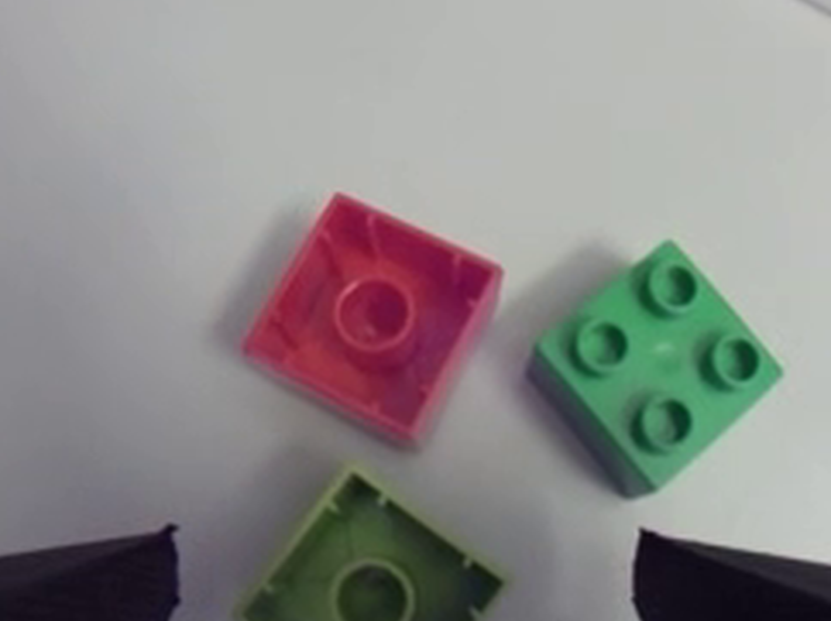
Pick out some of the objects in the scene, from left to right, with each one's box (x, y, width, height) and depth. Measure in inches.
red toy block: [244, 196, 257, 250]; 5.1 in
bright green toy block: [529, 240, 254, 257]; 4.9 in

